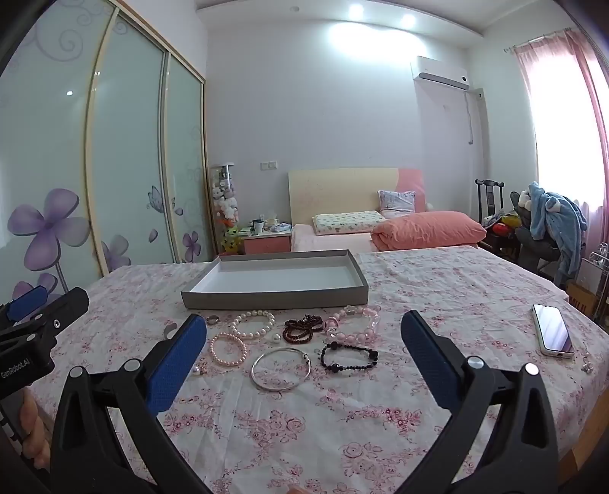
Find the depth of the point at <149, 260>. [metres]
1.315 m
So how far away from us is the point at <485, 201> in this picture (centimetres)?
209.4 cm
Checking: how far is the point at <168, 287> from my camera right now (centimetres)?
47.9 cm
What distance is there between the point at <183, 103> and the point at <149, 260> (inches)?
57.8 in
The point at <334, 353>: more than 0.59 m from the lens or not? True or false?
false
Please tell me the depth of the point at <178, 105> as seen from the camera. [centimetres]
157.4 cm
